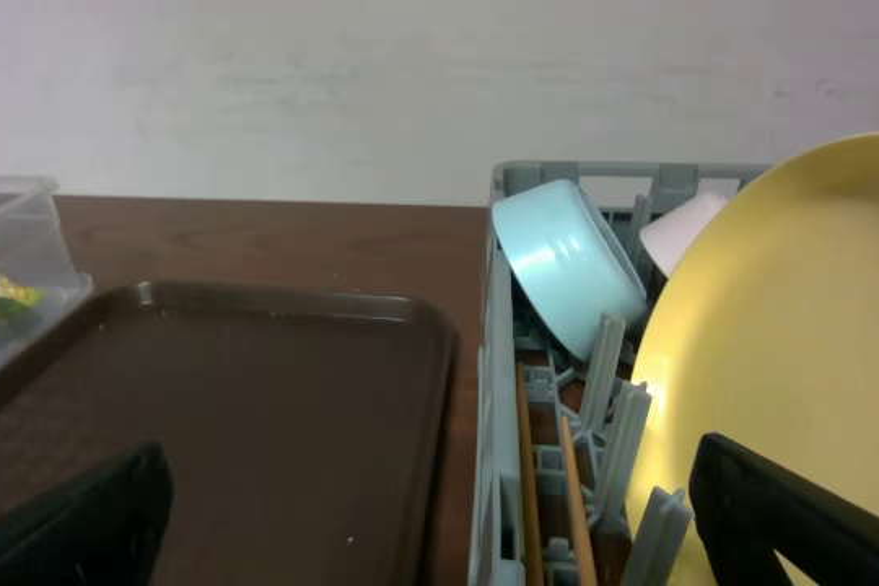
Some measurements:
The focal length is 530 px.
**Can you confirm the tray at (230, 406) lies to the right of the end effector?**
no

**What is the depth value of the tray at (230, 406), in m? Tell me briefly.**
Close to 0.339 m.

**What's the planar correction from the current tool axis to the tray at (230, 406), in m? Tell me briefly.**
Go 0.123 m to the left and 0.137 m down.

